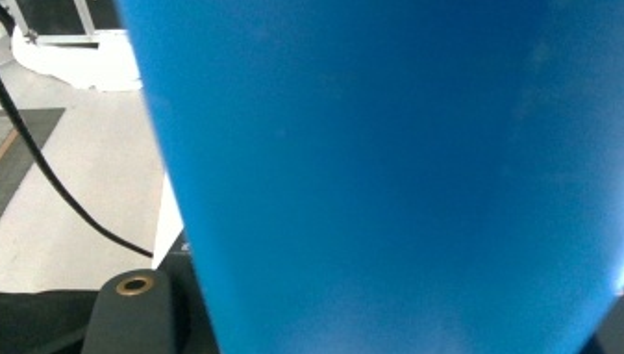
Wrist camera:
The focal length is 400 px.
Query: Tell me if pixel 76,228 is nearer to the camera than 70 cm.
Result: nope
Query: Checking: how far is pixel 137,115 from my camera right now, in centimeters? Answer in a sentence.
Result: The estimated depth of pixel 137,115 from the camera is 160 cm.
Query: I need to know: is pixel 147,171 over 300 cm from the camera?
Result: nope
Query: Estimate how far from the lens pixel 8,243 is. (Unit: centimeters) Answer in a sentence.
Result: Looking through the camera, pixel 8,243 is about 112 cm away.
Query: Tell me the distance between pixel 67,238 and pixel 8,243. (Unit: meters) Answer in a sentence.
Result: The segment joining pixel 67,238 and pixel 8,243 has a length of 0.16 m.
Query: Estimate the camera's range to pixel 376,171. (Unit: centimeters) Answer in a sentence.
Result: Along the camera's viewing axis, pixel 376,171 is 5 cm out.
